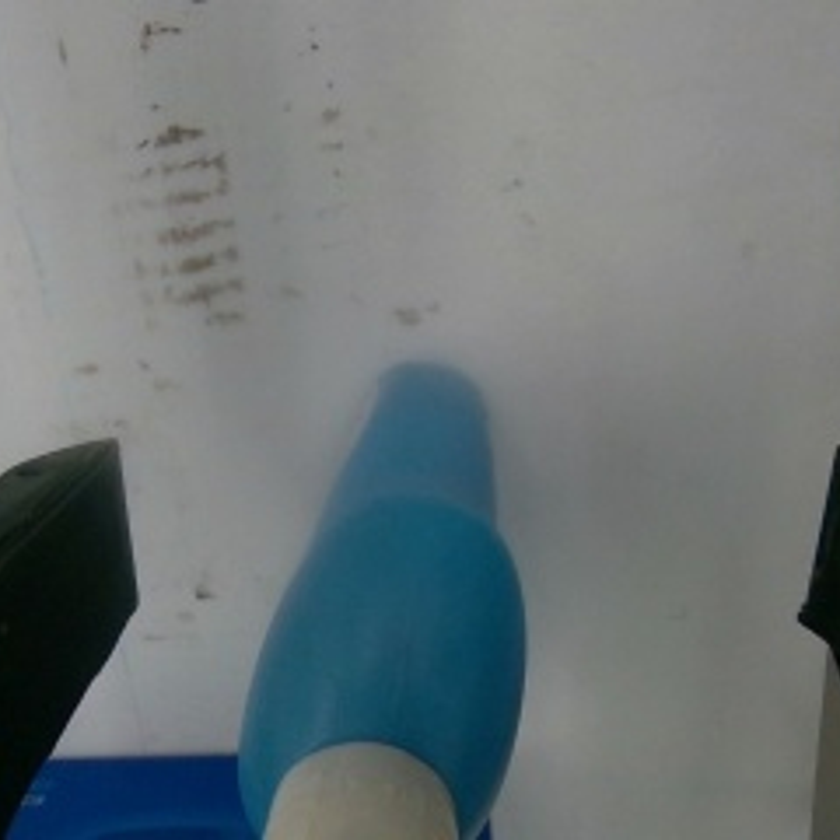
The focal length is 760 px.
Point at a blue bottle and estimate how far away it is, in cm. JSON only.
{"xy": [383, 701], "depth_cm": 12.9}
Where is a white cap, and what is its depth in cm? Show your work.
Position in the image: (358, 792)
Edge pixels: (278, 791), (446, 791)
Apparent span = 446 − 278 = 168 px
Physical span ≈ 2.8 cm
Distance = focal length × physical span ÷ apparent span = 760 × 2.8 ÷ 168 = 12.7 cm
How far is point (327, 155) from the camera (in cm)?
26.9
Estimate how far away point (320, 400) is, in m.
0.293
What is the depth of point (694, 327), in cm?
27.8
